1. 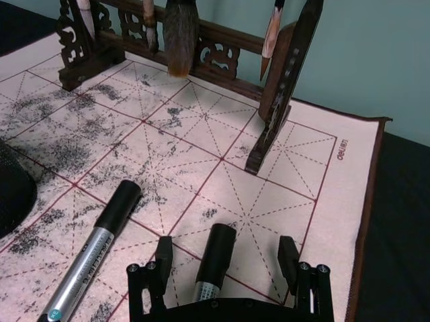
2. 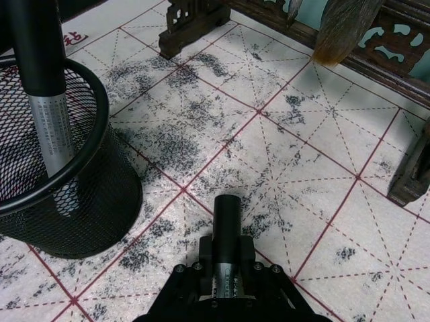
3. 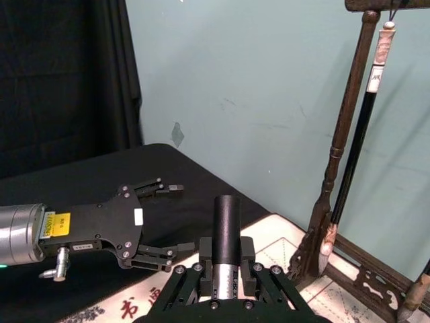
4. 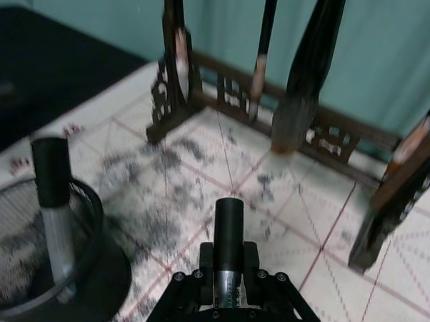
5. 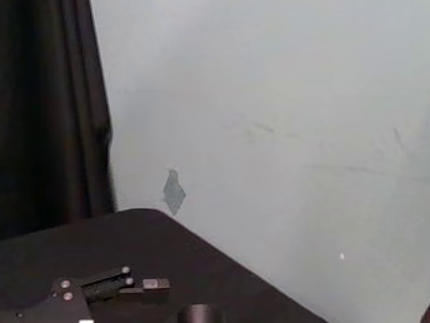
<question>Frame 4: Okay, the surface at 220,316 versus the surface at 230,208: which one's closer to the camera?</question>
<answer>The surface at 220,316, by the look of it.</answer>
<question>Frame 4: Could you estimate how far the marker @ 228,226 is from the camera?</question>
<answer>It's about 0.162 m away.</answer>
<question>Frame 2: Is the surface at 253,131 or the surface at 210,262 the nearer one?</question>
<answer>That would be the surface at 210,262.</answer>
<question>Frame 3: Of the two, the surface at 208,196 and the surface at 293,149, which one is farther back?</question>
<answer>The surface at 208,196 is further.</answer>
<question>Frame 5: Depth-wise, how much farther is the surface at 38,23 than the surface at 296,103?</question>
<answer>0.379 m.</answer>
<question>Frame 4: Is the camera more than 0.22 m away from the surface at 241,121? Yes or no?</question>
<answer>Yes.</answer>
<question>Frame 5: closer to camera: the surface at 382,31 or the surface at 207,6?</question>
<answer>The surface at 382,31 is closest.</answer>
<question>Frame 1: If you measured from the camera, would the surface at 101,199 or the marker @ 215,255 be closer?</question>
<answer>It looks like the marker @ 215,255 is nearer.</answer>
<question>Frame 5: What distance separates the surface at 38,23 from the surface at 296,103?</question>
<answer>Straight line: 0.577 m.</answer>
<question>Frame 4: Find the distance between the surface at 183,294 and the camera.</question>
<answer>That's 0.133 m.</answer>
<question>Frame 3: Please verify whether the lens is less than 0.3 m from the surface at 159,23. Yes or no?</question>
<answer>No.</answer>
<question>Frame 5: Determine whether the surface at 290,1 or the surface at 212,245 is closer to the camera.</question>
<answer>The surface at 290,1, by the look of it.</answer>
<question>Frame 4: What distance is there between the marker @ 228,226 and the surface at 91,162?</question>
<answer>I'd say 0.220 m.</answer>
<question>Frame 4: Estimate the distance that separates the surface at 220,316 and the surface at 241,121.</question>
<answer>Around 0.207 m, point to point.</answer>
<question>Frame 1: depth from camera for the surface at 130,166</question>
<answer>The depth is 0.255 m.</answer>
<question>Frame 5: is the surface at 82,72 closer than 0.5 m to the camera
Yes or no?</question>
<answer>No.</answer>
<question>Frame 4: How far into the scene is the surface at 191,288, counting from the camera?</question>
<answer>The surface at 191,288 sits about 0.137 m away.</answer>
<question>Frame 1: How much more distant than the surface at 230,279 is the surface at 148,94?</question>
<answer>My estimate is 0.137 m.</answer>
